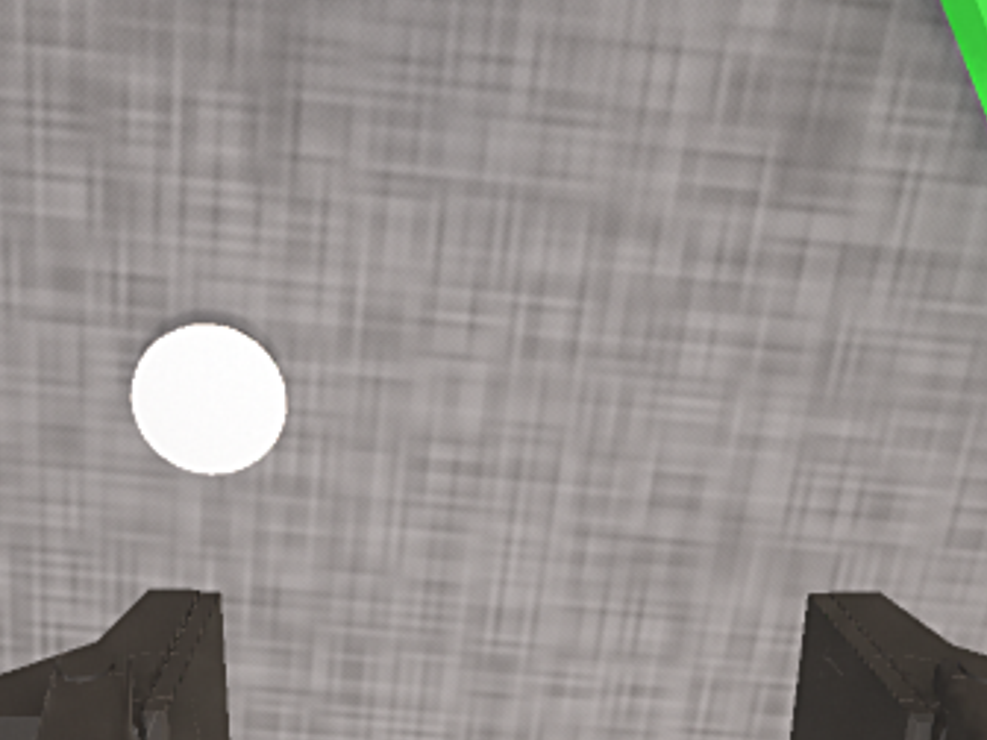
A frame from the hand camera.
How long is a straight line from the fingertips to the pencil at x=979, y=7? 0.111 m.
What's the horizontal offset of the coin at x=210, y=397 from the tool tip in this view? 0.044 m to the left.
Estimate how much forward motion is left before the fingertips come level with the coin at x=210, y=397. 0.051 m.
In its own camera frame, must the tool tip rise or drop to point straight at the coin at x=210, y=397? Up.
